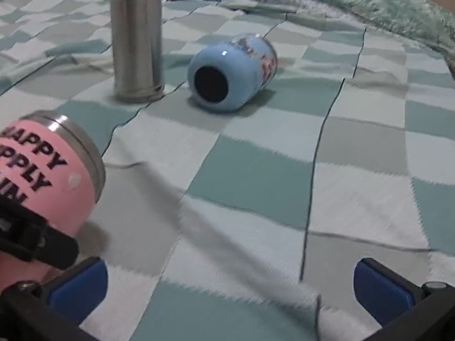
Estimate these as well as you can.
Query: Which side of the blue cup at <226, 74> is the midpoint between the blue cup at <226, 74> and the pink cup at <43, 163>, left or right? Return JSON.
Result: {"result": "left"}
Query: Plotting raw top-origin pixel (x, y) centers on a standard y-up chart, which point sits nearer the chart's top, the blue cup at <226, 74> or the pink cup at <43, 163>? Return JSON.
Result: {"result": "the pink cup"}
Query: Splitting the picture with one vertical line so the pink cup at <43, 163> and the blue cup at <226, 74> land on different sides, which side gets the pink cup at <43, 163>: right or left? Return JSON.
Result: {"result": "left"}
